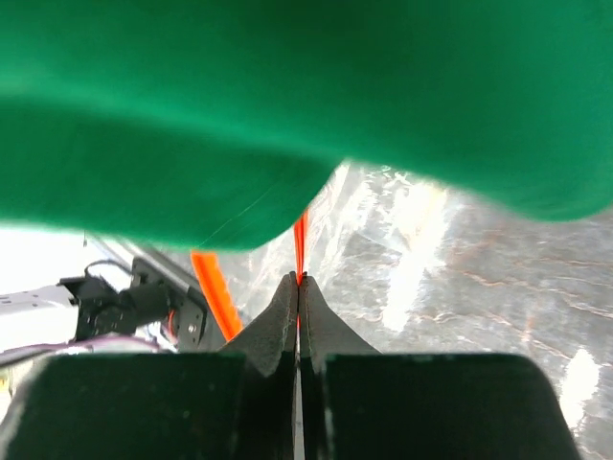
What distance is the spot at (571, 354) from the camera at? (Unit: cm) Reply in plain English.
Seen from the camera, the spot at (571, 354) lies at a depth of 27.1 centimetres.

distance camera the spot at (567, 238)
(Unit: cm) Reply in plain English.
The scene depth at the spot at (567, 238) is 26.6 centimetres.

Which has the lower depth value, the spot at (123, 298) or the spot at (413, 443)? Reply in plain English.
Weighing the spot at (123, 298) against the spot at (413, 443) for camera distance, the nearer is the spot at (413, 443).

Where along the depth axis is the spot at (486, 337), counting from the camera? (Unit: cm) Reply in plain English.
Looking through the camera, the spot at (486, 337) is about 30.6 centimetres away.

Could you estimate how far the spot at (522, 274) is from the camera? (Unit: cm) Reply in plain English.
Judging by eye, the spot at (522, 274) is 28.6 centimetres from the camera.

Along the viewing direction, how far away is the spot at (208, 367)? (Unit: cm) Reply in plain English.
The spot at (208, 367) appears at a camera distance of 3.3 centimetres.

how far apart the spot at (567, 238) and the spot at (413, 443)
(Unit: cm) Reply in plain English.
The spot at (567, 238) and the spot at (413, 443) are 29.7 centimetres apart.

